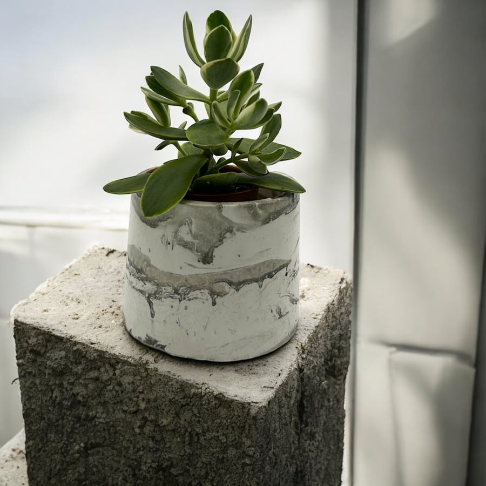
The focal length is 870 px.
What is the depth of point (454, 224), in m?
0.811
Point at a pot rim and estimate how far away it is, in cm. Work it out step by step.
Location: (237, 204)
Endpoints: (133, 196), (298, 197)
Size in the image = sqrt((298 - 133)^2 + (197 - 196)^2) = 165 px
Actual size: about 10.4 cm
Distance from the camera = focal length * actual size / size in the image = 870 * 10.4 / 165 = 54.8 cm
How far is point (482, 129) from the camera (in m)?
0.771
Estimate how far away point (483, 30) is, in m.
0.743
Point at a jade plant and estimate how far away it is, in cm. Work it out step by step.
Location: (210, 130)
Endpoints: (168, 209), (249, 17)
Size in the image = sqrt((249 - 168)^2 + (209 - 17)^2) = 208 px
Actual size: about 12.9 cm
Distance from the camera = focal length * actual size / size in the image = 870 * 12.9 / 208 = 54.0 cm
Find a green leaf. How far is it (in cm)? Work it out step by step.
Location: (265, 150)
Endpoints: (225, 142), (300, 153)
Size in the image = sqrt((300 - 225)^2 + (153 - 142)^2) = 76 px
Actual size: about 5.0 cm
Distance from the camera = focal length * actual size / size in the image = 870 * 5.0 / 76 = 57.2 cm
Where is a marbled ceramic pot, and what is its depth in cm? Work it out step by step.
Location: (214, 277)
Endpoints: (123, 303), (297, 253)
Size in the image = sqrt((297 - 123)^2 + (303 - 253)^2) = 181 px
Actual size: about 11.3 cm
Distance from the camera = focal length * actual size / size in the image = 870 * 11.3 / 181 = 54.3 cm
